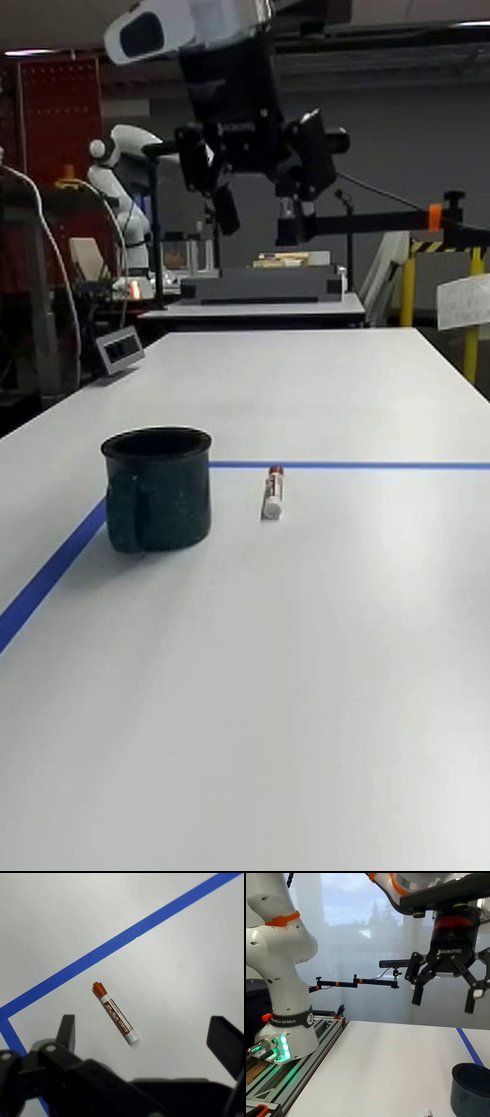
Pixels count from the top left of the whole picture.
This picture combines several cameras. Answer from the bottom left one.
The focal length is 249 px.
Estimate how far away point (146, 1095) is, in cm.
7.7
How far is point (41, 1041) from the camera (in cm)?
44.5
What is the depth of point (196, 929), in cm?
43.7
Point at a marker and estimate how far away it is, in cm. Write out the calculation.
Position in the image: (116, 1015)
Endpoints: (94, 982), (135, 1042)
Apparent span = √((135 - 94)² + (1042 - 982)²) = 73 px
Physical span ≈ 12.4 cm
Distance = focal length · physical span / apparent span = 249 · 12.4 / 73 = 42.3 cm
